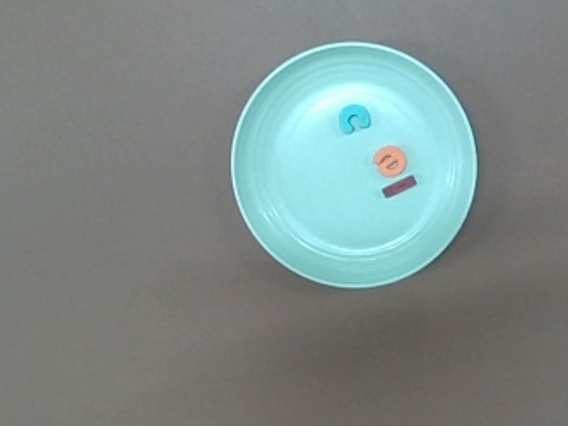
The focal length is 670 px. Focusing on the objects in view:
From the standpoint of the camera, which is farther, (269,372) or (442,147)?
(269,372)

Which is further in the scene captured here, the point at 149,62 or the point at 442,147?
the point at 149,62

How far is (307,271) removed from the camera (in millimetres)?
555

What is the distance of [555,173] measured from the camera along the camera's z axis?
529mm

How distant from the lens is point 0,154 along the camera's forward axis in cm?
60.7

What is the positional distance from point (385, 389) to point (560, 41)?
0.332 meters

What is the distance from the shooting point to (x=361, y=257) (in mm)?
556

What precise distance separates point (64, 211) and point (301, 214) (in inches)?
8.33

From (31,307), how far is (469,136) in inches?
16.50

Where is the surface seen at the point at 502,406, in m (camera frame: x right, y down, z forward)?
(0.197, 0.175, 0.574)

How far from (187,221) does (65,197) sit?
4.29 inches

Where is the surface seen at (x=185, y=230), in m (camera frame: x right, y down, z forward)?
(-0.084, 0.015, 0.592)

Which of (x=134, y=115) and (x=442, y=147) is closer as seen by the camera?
(x=442, y=147)

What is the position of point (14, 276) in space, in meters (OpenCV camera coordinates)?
(-0.241, 0.058, 0.627)

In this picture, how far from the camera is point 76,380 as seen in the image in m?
0.637

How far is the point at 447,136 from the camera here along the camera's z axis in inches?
20.60

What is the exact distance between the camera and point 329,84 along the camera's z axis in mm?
540

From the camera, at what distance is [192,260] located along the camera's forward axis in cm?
59.6

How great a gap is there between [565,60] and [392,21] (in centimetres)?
14.2

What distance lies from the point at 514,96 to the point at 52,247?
16.56 inches

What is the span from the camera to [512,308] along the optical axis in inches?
21.88
